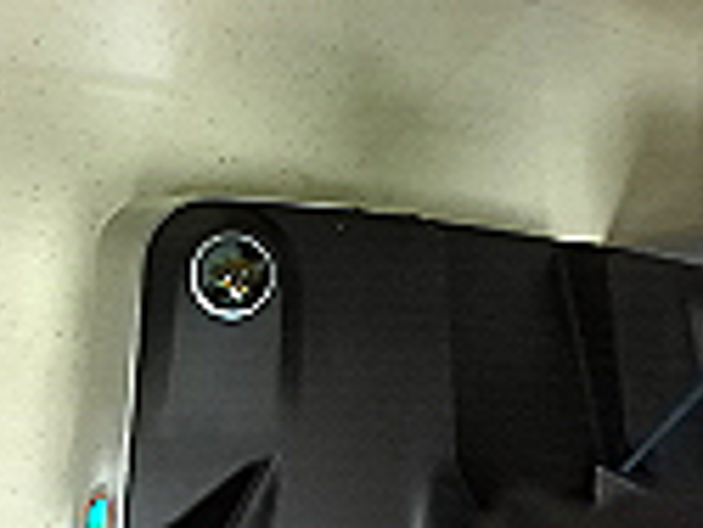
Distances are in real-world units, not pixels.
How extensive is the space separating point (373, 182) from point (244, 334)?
17.28 inches

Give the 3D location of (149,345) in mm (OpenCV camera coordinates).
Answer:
(-121, 49, 305)

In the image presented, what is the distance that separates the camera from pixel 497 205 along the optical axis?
0.827 meters

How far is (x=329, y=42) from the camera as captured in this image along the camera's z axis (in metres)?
0.713

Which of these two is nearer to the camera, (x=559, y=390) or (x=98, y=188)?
(x=559, y=390)

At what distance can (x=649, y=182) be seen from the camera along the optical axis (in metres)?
1.004

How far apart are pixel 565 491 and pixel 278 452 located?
27.6 cm

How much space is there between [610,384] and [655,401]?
0.051 metres

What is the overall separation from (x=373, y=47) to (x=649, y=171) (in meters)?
0.630

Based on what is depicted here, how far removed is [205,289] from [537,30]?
0.834 m

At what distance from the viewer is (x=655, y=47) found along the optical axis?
104.2 cm

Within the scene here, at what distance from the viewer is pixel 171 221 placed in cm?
31.9

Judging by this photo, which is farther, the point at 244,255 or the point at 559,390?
the point at 559,390

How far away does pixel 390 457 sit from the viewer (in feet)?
1.160

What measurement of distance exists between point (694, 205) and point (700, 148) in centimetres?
13.0

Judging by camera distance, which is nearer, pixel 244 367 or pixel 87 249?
pixel 244 367

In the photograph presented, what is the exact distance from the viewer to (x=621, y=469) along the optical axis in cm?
44.6

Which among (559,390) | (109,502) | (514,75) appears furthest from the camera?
(514,75)

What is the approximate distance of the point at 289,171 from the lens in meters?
0.671

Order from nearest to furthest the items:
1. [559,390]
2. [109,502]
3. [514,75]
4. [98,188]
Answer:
[109,502]
[559,390]
[98,188]
[514,75]

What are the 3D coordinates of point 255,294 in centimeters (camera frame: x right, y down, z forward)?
(-6.1, 2.0, 32.5)

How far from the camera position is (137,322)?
304mm

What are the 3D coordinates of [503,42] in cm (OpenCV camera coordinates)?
(25.6, -37.6, 86.1)
